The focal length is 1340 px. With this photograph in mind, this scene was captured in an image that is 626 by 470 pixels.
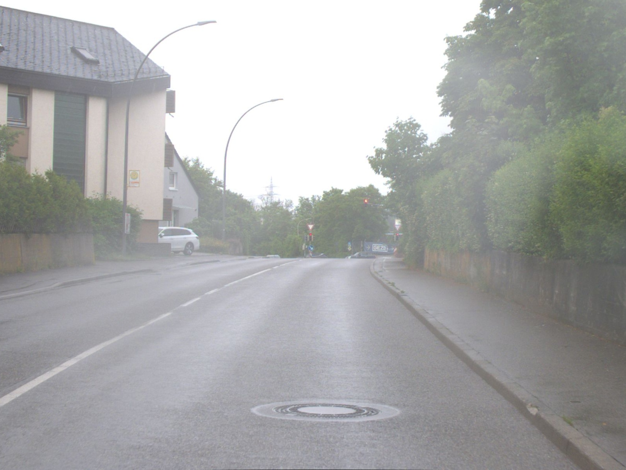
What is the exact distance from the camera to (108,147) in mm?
60455

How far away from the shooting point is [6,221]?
110ft

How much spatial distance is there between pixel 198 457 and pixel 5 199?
84.0 feet

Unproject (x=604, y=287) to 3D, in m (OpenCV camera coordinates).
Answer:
(3.59, 0.64, 16.54)

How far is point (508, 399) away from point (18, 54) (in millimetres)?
49120

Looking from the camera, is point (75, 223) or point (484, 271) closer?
point (484, 271)

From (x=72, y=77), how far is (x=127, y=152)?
612 cm

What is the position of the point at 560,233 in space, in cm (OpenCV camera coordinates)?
(349, -2, 1893)

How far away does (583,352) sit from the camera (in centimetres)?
1409

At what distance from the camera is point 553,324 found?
18.0 metres

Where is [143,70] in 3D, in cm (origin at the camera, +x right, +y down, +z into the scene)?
(-804, -773, 6344)

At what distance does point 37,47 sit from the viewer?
2350 inches

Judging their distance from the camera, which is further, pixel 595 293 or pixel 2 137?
pixel 2 137

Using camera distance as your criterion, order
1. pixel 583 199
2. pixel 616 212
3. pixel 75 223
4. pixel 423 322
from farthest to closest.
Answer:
pixel 75 223 > pixel 423 322 > pixel 583 199 > pixel 616 212

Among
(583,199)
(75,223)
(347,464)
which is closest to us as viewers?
(347,464)

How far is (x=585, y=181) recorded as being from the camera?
1594cm

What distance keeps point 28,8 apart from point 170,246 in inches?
515

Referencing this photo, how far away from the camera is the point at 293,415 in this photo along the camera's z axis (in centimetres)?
1033

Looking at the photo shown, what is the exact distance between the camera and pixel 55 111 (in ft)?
190

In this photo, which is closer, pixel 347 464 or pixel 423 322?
pixel 347 464

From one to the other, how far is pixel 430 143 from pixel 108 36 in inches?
993

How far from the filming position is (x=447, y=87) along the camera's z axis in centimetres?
4355

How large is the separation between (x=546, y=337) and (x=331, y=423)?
663 cm
